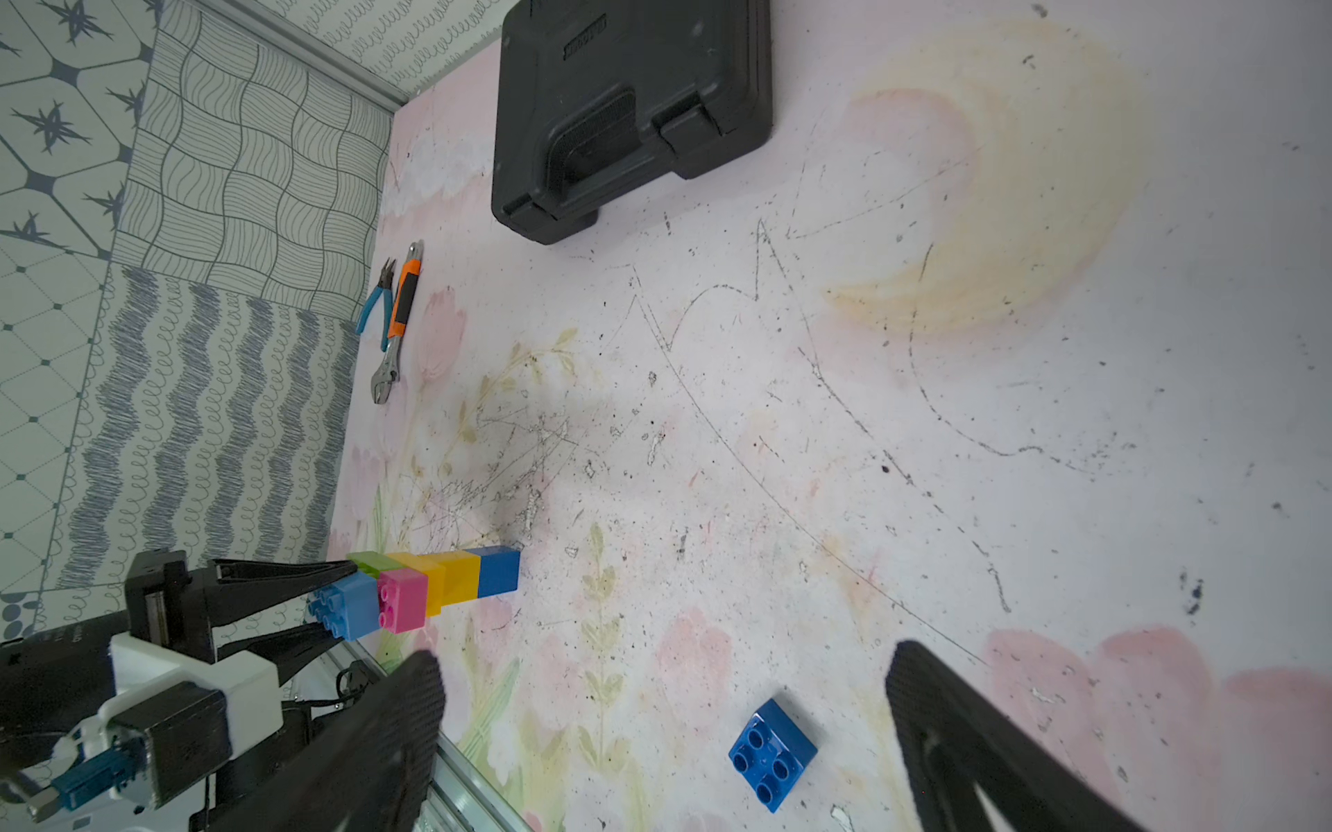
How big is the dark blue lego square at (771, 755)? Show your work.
Physical span ≈ 3.7 cm
Opposite edges: (746, 780), (798, 729)
Span in pixels = sqrt((798 - 746)^2 + (780 - 729)^2) = 73 px
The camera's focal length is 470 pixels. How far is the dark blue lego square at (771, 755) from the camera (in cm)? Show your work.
Depth = focal length * physical span / span in pixels = 470 * 3.7 / 73 = 23.8 cm
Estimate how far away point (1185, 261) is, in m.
0.181
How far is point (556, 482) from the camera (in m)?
0.393
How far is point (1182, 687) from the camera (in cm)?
16.9
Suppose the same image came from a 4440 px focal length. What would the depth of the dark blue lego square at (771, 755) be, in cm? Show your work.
Depth = focal length * physical span / span in pixels = 4440 * 3.7 / 73 = 225.0 cm
